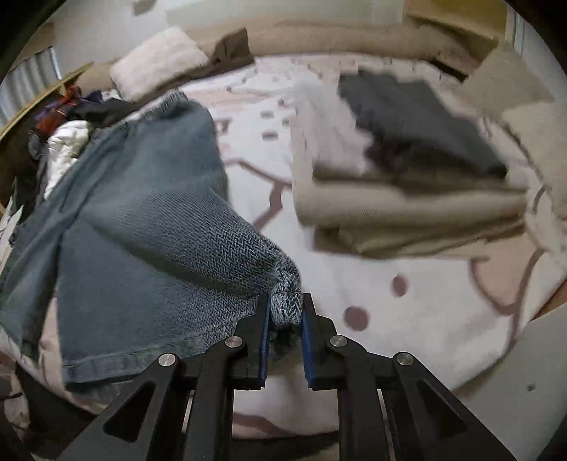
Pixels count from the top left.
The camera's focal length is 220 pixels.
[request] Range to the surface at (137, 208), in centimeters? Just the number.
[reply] 16.7
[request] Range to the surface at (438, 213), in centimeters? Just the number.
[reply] 14.4
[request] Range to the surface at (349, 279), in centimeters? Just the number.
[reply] 15.6
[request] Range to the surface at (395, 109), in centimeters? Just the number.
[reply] 16.4
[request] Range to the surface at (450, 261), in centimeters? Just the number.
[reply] 15.3
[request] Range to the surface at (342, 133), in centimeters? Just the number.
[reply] 16.7
